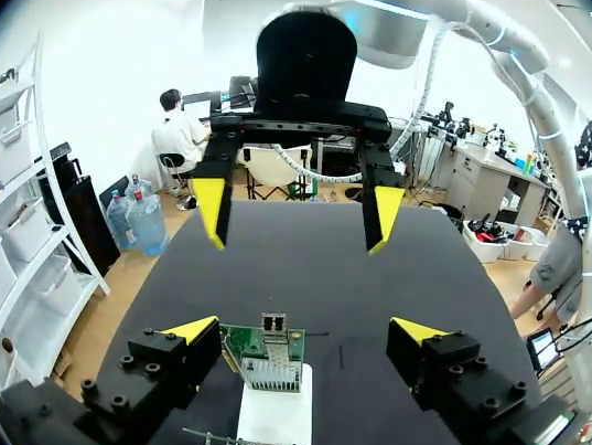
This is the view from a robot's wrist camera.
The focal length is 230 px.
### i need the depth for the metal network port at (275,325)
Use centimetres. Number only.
13.7

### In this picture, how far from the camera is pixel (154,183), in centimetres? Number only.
241.2

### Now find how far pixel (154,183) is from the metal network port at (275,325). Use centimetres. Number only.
288.8

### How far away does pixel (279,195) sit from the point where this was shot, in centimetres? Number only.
197.7

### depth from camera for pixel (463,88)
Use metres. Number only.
2.016

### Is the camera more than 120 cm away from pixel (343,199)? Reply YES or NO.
YES

